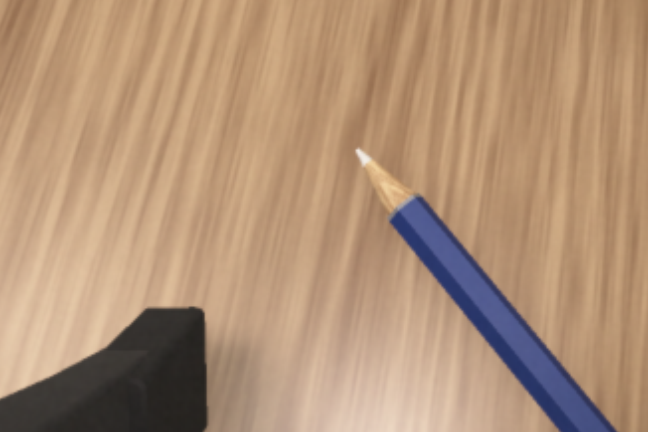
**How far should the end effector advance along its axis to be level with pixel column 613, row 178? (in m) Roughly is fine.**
Something like 0.04 m.

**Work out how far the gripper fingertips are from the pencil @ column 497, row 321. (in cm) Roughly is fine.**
2 cm.

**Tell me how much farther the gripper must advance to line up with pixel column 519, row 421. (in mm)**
15 mm more.

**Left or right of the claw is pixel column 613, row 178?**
That's right.

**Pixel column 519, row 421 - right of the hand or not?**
Yes.

